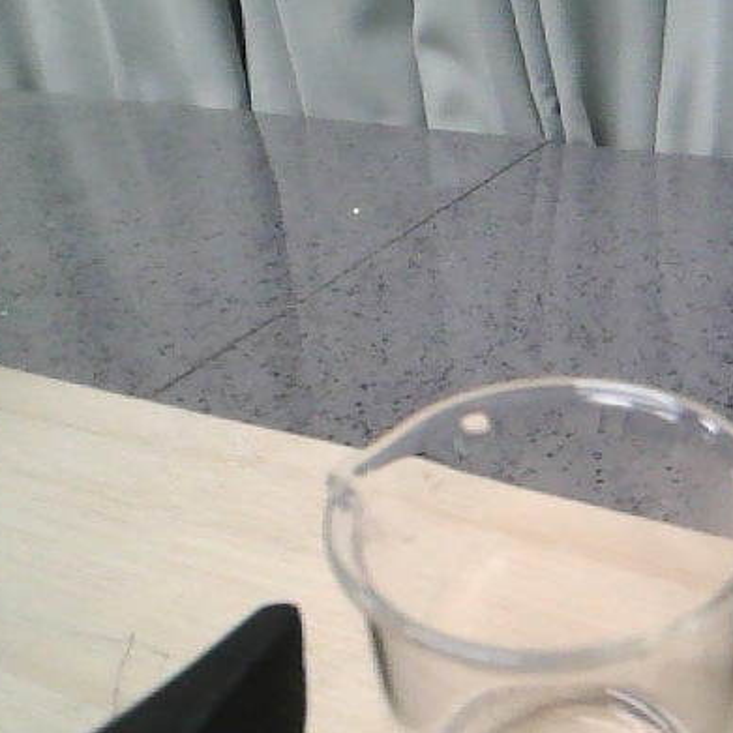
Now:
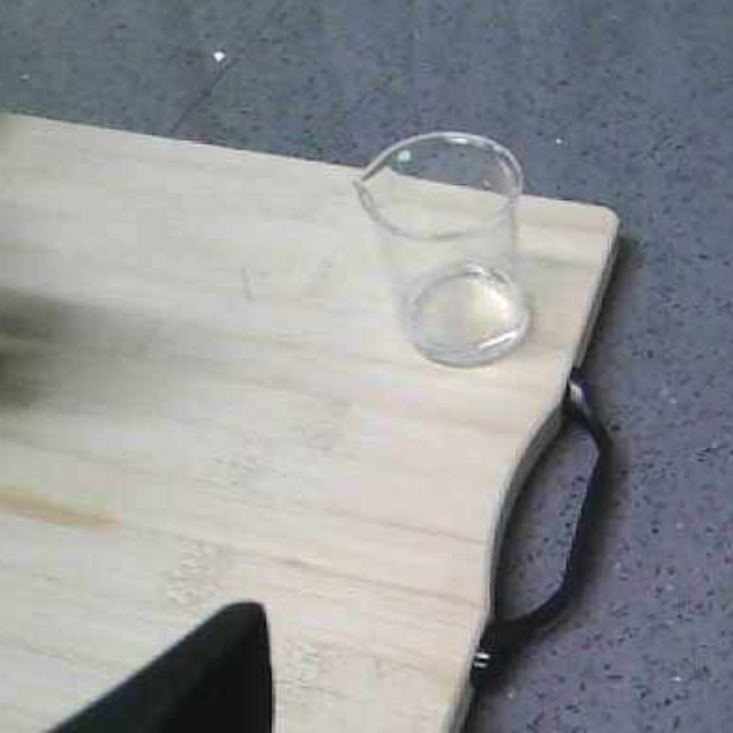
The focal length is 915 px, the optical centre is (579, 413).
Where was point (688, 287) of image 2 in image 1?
out of view
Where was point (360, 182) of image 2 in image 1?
[346, 478]
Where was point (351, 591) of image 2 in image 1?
out of view
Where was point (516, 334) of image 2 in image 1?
out of view
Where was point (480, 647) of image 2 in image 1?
out of view
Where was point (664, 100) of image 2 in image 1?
out of view
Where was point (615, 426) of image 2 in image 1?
out of view
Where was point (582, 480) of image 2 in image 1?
out of view
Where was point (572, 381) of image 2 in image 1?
out of view
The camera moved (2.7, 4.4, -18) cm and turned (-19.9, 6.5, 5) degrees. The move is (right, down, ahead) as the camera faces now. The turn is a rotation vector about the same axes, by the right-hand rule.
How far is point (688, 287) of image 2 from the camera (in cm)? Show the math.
Same point in image 1: out of view, so can't triangulate
Estimated depth ≈ 35.8 cm
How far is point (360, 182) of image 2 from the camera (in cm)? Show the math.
Same point in image 1: (346, 478)
Lens distortion: small
Without the rotation = (346, 478) rotated by (19.9, -6.5, -5) degrees = (213, 177)
Shift in x = 213 − 360 = -147 px
Pixels from centre = 213 − 579 = -366 px
Depth = (focal length × move right − pixels from centre × move ahead) / shift = (915 × 2.7 − (-366) × (-18)) / (-147) = (2470.5 − 6588) / (-147) = -4117.5 / (-147) = 28.0 cm
